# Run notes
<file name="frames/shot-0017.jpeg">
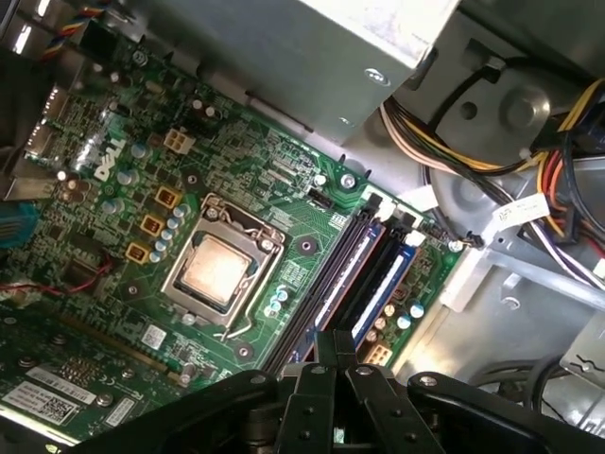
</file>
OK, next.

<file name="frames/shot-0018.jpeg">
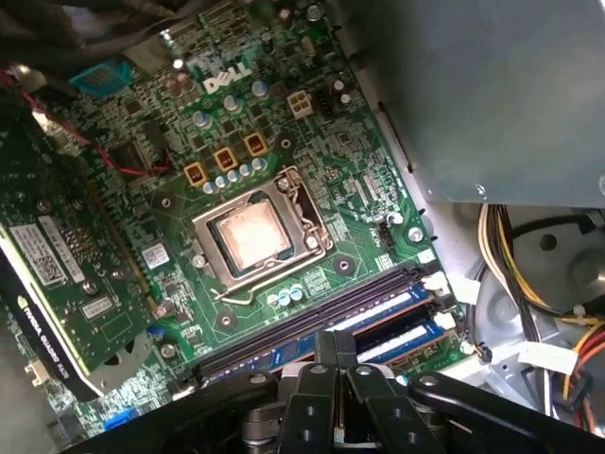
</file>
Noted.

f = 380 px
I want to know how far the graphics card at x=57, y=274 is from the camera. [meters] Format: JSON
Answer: {"answer_m": 0.152}
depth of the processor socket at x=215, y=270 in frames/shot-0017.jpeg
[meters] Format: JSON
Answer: {"answer_m": 0.212}
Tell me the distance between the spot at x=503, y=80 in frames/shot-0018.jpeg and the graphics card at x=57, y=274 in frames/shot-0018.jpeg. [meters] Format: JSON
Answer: {"answer_m": 0.173}
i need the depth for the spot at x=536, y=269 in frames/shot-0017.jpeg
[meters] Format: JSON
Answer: {"answer_m": 0.170}
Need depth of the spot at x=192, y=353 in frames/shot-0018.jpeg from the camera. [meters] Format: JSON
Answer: {"answer_m": 0.218}
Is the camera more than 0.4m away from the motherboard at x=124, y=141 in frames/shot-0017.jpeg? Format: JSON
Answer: {"answer": false}
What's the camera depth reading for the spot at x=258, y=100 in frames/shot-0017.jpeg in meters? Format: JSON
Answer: {"answer_m": 0.210}
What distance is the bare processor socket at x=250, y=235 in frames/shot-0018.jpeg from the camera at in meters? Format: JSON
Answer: {"answer_m": 0.205}
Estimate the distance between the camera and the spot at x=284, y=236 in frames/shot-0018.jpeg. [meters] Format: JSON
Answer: {"answer_m": 0.206}
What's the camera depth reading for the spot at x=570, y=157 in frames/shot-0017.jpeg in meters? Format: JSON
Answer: {"answer_m": 0.143}
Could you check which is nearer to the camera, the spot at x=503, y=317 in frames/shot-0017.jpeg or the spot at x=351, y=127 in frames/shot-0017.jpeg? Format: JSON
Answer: {"answer": "spot at x=351, y=127 in frames/shot-0017.jpeg"}
